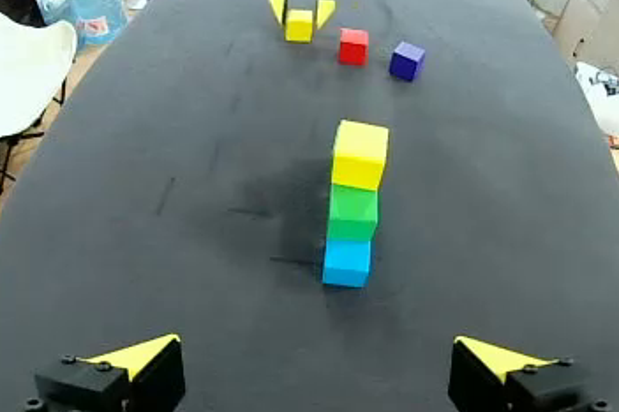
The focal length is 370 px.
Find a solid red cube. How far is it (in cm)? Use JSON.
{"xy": [355, 39], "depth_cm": 38.6}
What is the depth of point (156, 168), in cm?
31.5
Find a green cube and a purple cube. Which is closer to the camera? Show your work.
Green cube: pixel (351, 203), depth ≈ 23.5 cm
Purple cube: pixel (406, 62), depth ≈ 38.0 cm
Compare the depths: 23.5 < 38.0
Answer: green cube
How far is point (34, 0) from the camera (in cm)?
120.7
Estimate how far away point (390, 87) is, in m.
0.391
